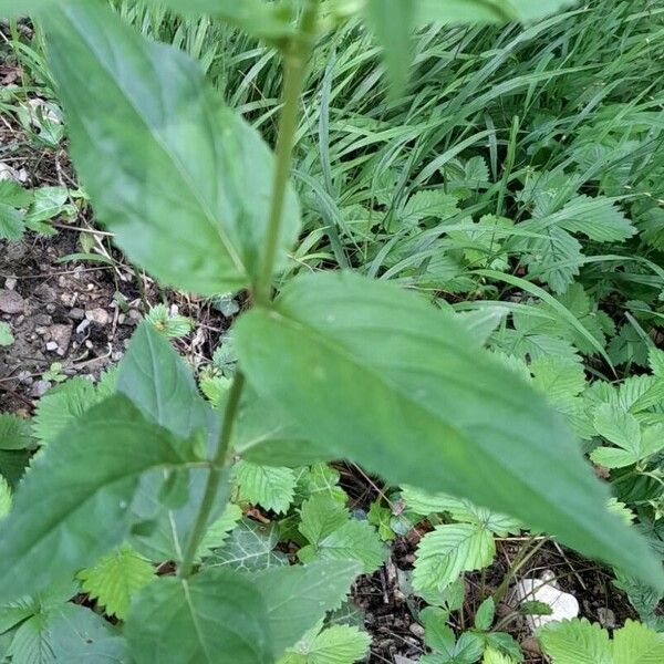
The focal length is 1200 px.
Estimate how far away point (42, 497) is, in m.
0.330
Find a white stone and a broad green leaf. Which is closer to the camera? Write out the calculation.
White stone: pixel (547, 597), depth ≈ 65.8 cm
Broad green leaf: pixel (427, 410), depth ≈ 28.7 cm
Compare the depths: 28.7 < 65.8
Closer: broad green leaf
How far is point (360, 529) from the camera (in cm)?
58.6
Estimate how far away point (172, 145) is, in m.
0.330
